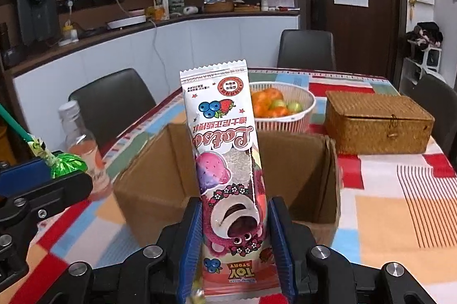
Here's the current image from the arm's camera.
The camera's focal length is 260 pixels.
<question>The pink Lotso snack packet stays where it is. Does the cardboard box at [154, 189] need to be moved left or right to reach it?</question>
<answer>right</answer>
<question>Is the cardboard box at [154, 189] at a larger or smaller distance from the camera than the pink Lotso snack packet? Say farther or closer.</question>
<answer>farther</answer>
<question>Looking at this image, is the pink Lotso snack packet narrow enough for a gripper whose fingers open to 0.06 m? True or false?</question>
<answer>true</answer>
